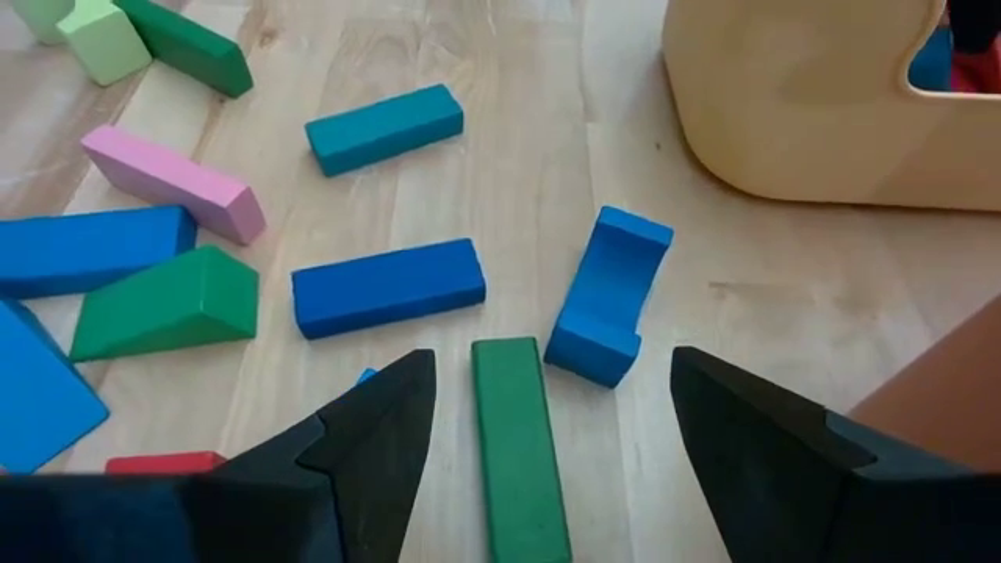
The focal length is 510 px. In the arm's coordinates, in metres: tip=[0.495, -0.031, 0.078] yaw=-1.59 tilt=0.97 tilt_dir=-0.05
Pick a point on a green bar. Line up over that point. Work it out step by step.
Green bar: pixel (516, 430)
Going straight down, the gripper lands at: (527, 455)
Gap right in the image ≈ -0.003 m
Gap up in the image ≈ 0.008 m
Image right, in the arm's axes = (cos(yaw), sin(yaw)) = (cos(-1.59), sin(-1.59)) = (-0.019, -1.000)
Image up, in the arm's axes = (-sin(yaw), cos(yaw)) = (1.000, -0.019)
Move = gap right * image right + gap up * image up = -0.003 * (-0.019, -1.000) + 0.008 * (1.000, -0.019) = (0.008, 0.003) m
New position = tip + move = (0.495, -0.031) + (0.008, 0.003) = (0.503, -0.028) m
Length of the move = sqrt(0.008^2 + 0.003^2) = 0.009 m
Lined up already (within 0.02 m)? 0.009 < 0.02, so yes
